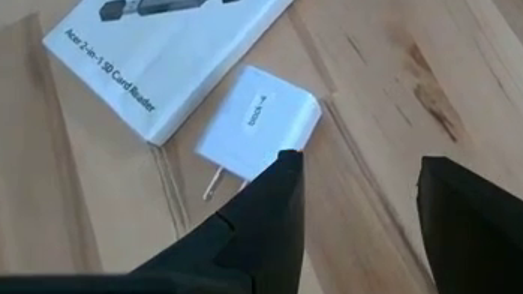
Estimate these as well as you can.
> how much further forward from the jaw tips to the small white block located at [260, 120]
9.2 centimeters
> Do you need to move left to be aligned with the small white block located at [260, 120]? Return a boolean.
True
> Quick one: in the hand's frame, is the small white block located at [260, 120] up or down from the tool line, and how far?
3.0 centimeters down
